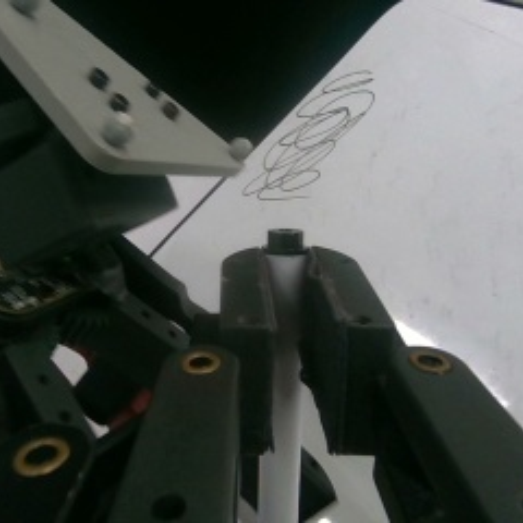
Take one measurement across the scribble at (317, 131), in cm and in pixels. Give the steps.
Physical size ≈ 11.1 cm
Endpoints: (266, 199), (363, 70)
Size in the image = sqrt((363 - 266)^2 + (199 - 70)^2) = 161 px
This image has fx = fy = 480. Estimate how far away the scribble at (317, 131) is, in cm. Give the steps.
Distance = focal length * physical size / size in the image = 480 * 11.1 / 161 = 33.1 cm
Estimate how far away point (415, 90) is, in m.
0.291
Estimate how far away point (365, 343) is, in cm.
7.7
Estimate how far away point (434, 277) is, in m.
0.233
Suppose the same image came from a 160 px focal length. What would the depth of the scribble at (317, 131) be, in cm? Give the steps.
Distance = focal length * physical size / size in the image = 160 * 11.1 / 161 = 11.0 cm
